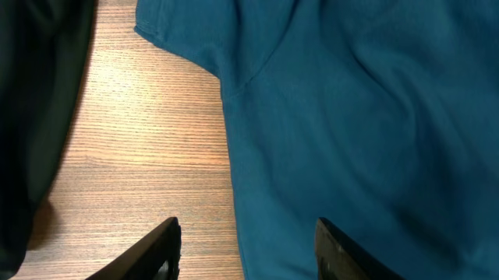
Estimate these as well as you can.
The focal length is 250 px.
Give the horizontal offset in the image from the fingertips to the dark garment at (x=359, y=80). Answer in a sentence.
The lateral offset of the dark garment at (x=359, y=80) from the gripper fingertips is 10 centimeters to the right.
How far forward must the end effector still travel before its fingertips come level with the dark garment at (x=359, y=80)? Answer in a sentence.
Only counting the approach direction, the dark garment at (x=359, y=80) is forward of the fingertip plane by 15 centimeters.
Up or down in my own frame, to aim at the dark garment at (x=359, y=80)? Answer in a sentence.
Aiming the end effector at the dark garment at (x=359, y=80) requires, in the camera image, a move up.
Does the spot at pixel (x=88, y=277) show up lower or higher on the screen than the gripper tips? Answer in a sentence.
The spot at pixel (x=88, y=277) is lower in the shot.
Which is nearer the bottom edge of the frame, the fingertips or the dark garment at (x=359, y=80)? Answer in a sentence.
The fingertips are nearer the bottom of the frame than the dark garment at (x=359, y=80).
